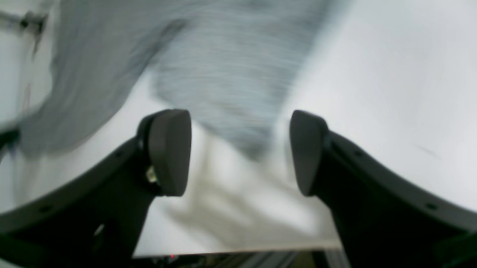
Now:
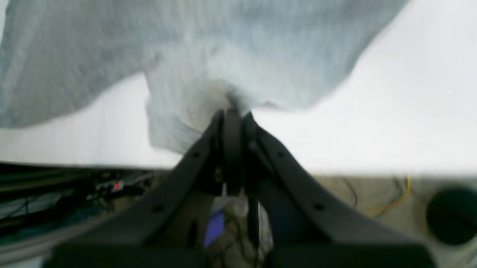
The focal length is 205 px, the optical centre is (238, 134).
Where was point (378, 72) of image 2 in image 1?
[439, 139]
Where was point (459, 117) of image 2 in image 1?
out of view
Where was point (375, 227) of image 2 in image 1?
on the gripper
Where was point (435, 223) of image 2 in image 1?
out of view
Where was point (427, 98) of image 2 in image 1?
out of view
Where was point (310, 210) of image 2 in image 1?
on the gripper
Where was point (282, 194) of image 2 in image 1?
on the gripper
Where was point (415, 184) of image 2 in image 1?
out of view
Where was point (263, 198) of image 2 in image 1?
on the gripper
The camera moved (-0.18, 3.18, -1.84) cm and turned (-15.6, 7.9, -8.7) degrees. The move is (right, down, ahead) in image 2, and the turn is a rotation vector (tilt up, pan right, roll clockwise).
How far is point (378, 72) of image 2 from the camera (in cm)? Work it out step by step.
In image 1: (439, 139)
Lens distortion: small
Corrected for the turn = (439, 139) rotated by (15.6, -7.9, 8.7) degrees = (393, 111)
Disparity in y = 111 − 72 = 39 px
Pixels from centre = 111 − 134 = -23 px
Depth = (focal length × move down − pixels from centre × move ahead) / disparity = (205 × 3.18 − (-23) × (-1.84)) / 39 = (651.9 − 42.32) / 39 = 609.58 / 39 = 15.6 cm
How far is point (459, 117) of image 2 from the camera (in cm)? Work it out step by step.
In image 1: out of view, so can't triangulate
Depth ≈ 13.4 cm
